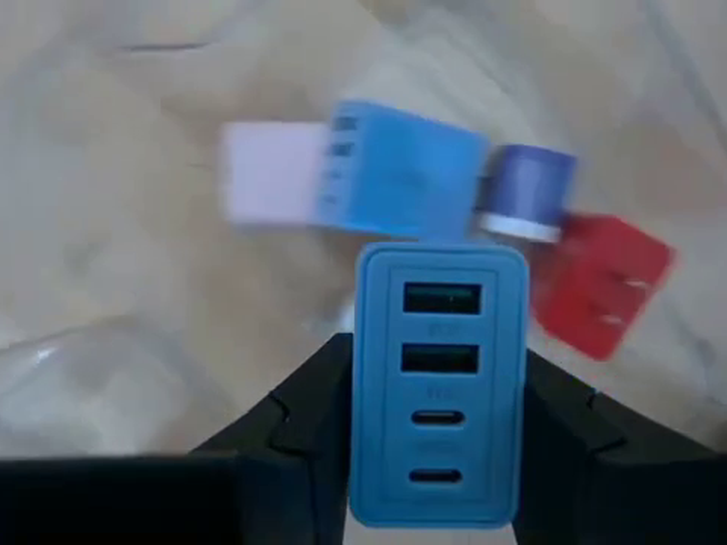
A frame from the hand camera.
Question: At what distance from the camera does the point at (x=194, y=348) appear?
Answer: About 0.248m.

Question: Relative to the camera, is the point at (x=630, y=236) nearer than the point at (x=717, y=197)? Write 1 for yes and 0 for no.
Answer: 1

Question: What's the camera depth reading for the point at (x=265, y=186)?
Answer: About 0.200m.

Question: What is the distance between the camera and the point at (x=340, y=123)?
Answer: About 0.184m.

